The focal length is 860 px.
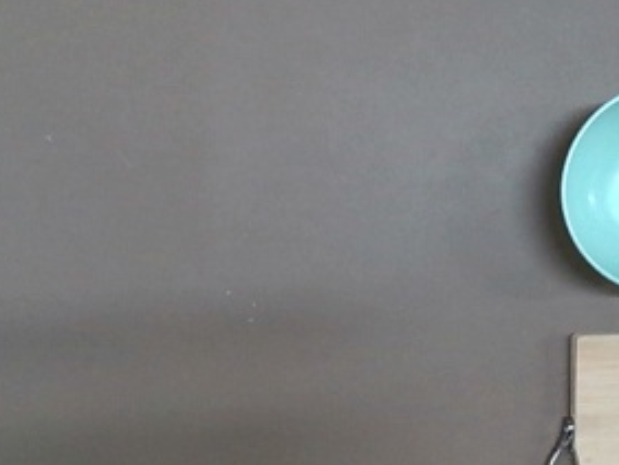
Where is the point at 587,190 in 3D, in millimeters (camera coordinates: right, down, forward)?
(188, -28, 567)

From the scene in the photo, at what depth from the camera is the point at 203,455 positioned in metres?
0.61

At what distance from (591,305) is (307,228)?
20.6cm

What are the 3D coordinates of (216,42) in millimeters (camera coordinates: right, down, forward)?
(-62, -129, 600)

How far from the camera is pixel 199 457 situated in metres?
0.61

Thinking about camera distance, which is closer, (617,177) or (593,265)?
(593,265)

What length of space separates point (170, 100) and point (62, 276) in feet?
0.47

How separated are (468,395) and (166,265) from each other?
0.23m

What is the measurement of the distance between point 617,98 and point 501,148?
8.7 cm

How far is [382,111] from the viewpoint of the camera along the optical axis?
1.943ft

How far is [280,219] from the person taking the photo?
59.9cm

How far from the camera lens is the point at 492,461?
59.0 centimetres

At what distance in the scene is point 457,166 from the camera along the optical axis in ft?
1.93

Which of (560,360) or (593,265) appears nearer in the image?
(593,265)

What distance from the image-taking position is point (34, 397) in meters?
0.62

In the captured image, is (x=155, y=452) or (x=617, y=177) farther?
(x=155, y=452)

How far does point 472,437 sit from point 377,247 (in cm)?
15.1

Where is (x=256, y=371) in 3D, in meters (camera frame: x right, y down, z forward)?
(-0.036, 0.098, 0.602)

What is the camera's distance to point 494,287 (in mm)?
589

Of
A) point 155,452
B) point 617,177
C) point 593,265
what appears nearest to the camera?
point 593,265

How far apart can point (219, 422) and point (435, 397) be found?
0.505 ft

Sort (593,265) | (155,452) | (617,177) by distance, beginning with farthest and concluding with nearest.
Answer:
1. (155,452)
2. (617,177)
3. (593,265)

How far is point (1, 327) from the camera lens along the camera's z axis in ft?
2.02
